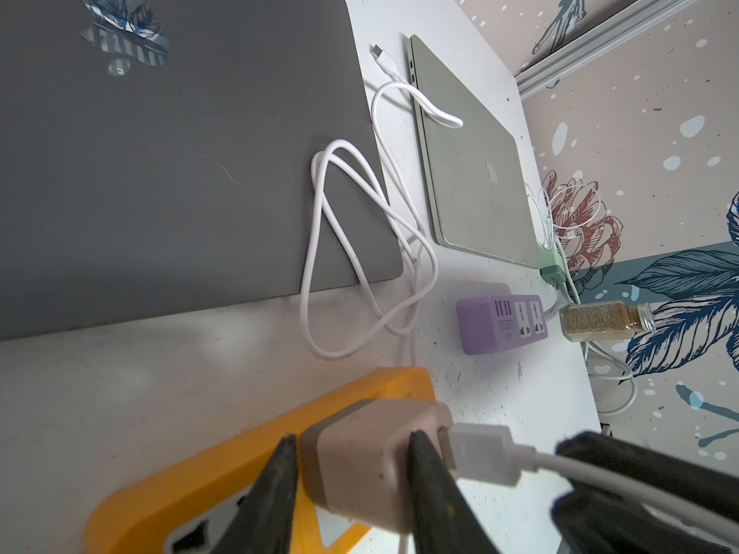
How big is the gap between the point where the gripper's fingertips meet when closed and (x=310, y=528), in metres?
0.043

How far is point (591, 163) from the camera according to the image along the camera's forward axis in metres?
0.684

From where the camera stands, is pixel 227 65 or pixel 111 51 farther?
pixel 227 65

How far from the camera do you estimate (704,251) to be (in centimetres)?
59.2

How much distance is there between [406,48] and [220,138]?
0.892ft

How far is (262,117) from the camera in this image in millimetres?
156

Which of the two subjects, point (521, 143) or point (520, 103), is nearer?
point (521, 143)

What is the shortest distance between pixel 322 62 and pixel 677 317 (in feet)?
2.484

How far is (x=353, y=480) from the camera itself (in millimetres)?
98

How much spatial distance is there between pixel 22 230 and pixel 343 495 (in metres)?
0.123

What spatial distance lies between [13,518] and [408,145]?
302mm

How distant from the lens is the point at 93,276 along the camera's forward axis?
0.310 feet

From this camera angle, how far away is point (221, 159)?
134 millimetres

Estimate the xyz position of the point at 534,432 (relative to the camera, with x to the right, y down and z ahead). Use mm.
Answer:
(190, 169, 378)

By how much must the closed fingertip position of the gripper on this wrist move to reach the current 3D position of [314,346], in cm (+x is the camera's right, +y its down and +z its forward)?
(-2.1, -1.6, 6.1)

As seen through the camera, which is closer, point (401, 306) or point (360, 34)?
point (401, 306)

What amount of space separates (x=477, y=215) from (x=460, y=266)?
66 millimetres

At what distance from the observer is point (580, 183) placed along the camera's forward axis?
0.697 m

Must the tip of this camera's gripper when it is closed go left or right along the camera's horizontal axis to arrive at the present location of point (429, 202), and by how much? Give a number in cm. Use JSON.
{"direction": "right", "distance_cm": 6.2}

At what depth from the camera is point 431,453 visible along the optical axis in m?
0.085

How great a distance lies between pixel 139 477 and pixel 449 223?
0.882ft

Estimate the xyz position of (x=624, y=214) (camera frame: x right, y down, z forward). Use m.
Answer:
(0.506, -0.118, 0.657)

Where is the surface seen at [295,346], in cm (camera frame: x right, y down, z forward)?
(-3.9, 3.3, 15.8)

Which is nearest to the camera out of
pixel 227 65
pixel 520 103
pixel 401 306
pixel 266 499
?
pixel 266 499

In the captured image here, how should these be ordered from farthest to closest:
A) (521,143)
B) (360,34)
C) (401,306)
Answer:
1. (521,143)
2. (360,34)
3. (401,306)

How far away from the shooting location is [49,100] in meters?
0.093

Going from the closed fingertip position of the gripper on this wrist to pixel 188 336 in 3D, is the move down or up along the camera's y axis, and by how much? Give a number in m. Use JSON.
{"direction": "up", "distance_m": 0.026}
